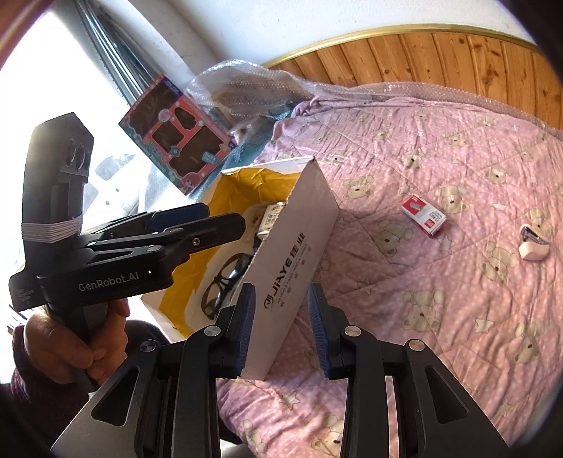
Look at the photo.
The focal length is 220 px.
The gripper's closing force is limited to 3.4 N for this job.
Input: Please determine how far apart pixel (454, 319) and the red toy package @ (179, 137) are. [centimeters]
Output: Approximately 94.6 centimetres
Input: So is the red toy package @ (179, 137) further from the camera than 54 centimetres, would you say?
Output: Yes
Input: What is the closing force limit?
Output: 3.4 N
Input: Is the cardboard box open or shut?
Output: The cardboard box is open.
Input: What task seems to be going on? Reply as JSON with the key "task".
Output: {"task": "packing items into or unpacking them from an open cardboard box with a hand-held gripper"}
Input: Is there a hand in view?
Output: Yes, a hand is visible at the left edge.
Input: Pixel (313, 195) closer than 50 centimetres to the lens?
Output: Yes
